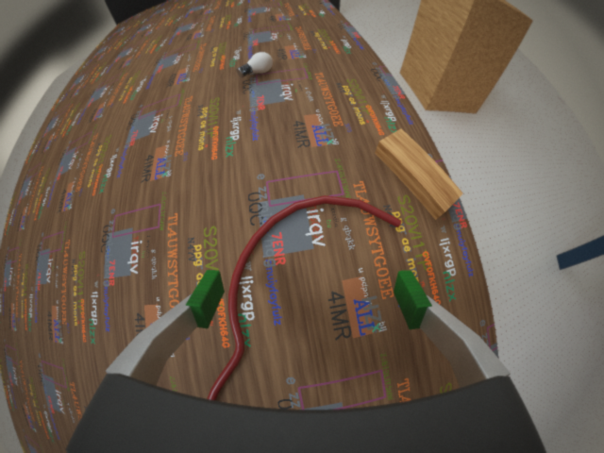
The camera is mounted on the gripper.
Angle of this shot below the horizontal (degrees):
70°
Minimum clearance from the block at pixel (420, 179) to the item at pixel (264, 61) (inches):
6.2 in
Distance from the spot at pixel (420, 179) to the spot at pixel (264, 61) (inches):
8.1 in
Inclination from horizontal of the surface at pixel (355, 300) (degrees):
0°
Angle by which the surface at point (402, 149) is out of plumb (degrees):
90°
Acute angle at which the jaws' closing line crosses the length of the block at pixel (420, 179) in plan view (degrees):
54°
